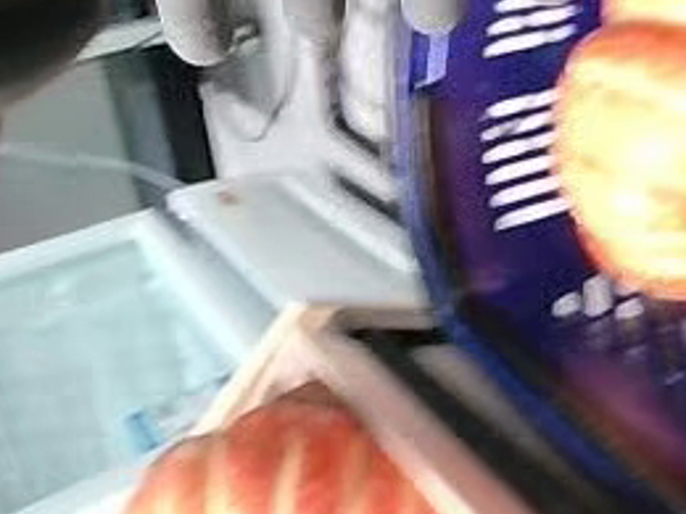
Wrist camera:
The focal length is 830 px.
Check whether point (405, 454) lies at a greater depth than point (631, 299). Write 1 for yes and 0 for no. 0
Check whether point (431, 412) lies at a greater depth than point (75, 333). Write 1 for yes and 0 for no. 0
Check whether point (265, 454) lies at a greater depth than point (531, 185). Write 1 for yes and 0 for no. 0
How far does point (639, 238) lie from the point of view of this shot? Give it in cm. Its depth is about 44.3 cm.
need distance point (265, 454) to point (631, 299)
Give it in cm. Looks like 25.6 cm.
If you measured straight from point (405, 454) to point (431, 412) with a ruler, what would you get? Give it in cm. Around 4.2 cm, point to point.
I need the actual distance from point (639, 238) to point (531, 185), not the on-screen one. Give it in cm. It's about 13.0 cm.
